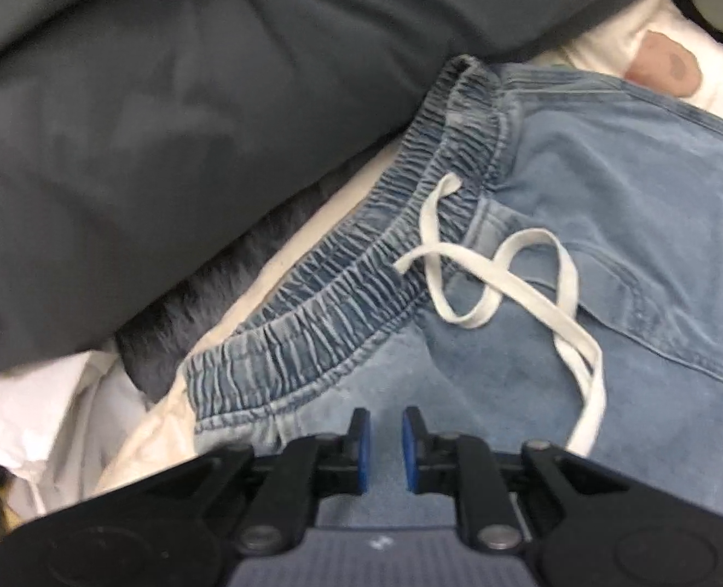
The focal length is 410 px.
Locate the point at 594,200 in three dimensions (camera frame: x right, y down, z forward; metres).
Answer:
(0.152, -0.064, 0.231)

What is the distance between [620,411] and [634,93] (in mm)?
275

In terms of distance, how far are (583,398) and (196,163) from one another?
240 mm

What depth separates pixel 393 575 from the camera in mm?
48

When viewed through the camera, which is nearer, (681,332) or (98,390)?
(681,332)

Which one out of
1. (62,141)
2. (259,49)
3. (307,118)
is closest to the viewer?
(62,141)

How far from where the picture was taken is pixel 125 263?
0.20m

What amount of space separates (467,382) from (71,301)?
9.06 inches

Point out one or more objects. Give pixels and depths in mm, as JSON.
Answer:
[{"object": "jeans", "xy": [630, 242], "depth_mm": 217}, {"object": "dark grey padded duvet", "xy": [165, 79], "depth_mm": 160}, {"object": "flat white drawstring", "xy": [516, 276], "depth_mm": 210}, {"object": "waistband", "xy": [362, 276], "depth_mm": 223}]

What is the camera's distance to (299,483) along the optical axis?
7.6 cm

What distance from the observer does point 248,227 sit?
0.859ft

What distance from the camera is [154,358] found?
25.9cm

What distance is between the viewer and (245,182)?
229 mm

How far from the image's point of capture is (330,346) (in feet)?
0.71

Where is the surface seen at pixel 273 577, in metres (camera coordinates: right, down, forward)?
(-0.013, 0.041, 0.048)

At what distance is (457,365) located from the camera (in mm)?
214

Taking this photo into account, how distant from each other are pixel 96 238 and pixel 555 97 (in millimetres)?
319

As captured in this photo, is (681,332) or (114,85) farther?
(681,332)
